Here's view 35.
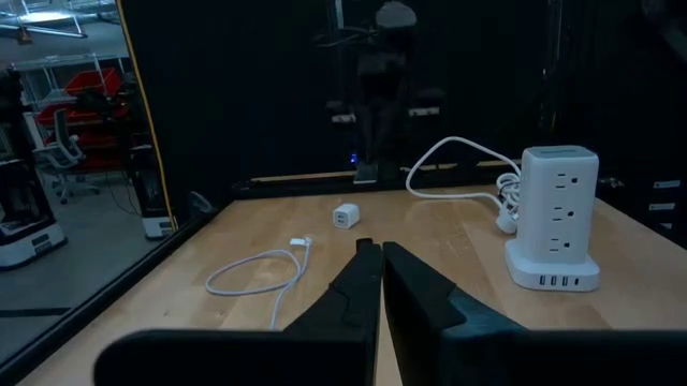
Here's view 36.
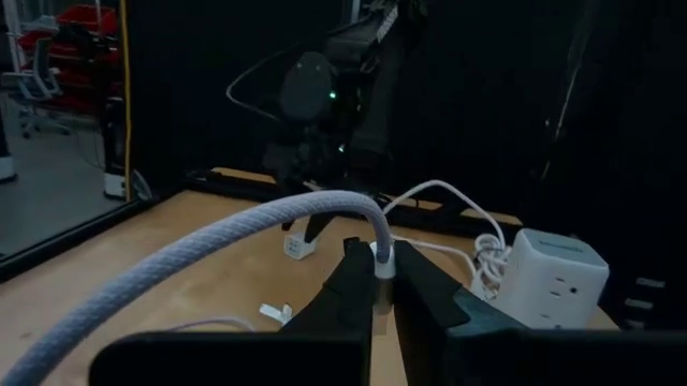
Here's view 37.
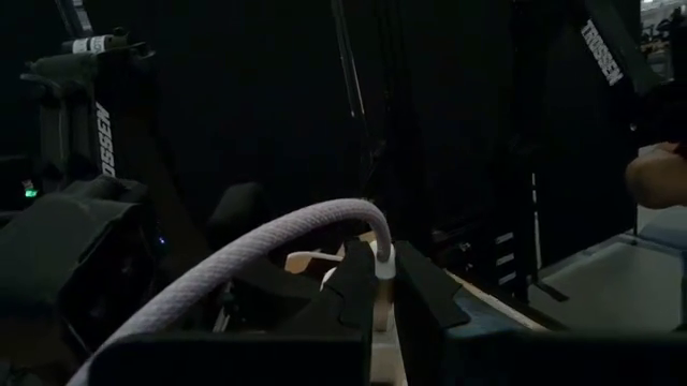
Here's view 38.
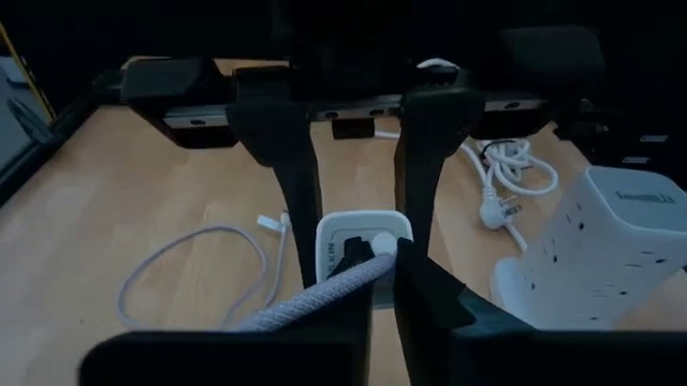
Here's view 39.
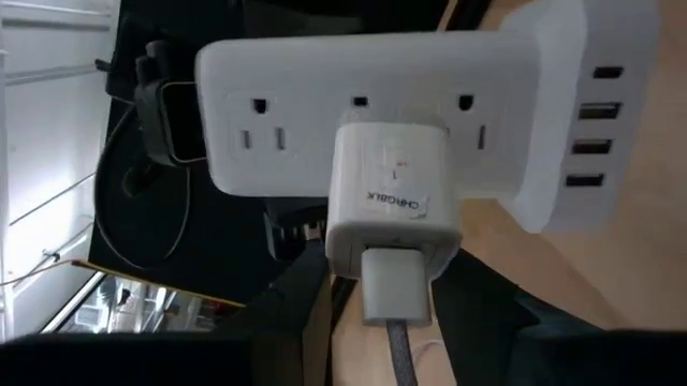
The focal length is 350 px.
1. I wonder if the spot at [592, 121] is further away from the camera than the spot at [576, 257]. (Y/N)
N
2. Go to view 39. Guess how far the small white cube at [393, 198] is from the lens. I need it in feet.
Approximately 0.3 feet
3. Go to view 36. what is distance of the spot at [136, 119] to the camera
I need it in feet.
Approximately 4.5 feet
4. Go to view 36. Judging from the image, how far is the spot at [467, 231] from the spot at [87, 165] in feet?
Approximately 12.8 feet
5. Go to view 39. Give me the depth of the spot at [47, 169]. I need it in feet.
Approximately 11.6 feet
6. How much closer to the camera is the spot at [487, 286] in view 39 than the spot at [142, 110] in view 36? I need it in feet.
4.2 feet
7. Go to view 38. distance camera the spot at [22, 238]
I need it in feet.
Approximately 1.1 feet
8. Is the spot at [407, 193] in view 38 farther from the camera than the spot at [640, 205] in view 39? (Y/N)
N
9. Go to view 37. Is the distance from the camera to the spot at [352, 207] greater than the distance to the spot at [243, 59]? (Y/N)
N
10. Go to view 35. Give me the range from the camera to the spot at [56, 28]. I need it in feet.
Approximately 13.3 feet
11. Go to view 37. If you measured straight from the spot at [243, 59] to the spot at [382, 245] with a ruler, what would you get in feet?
Approximately 2.8 feet
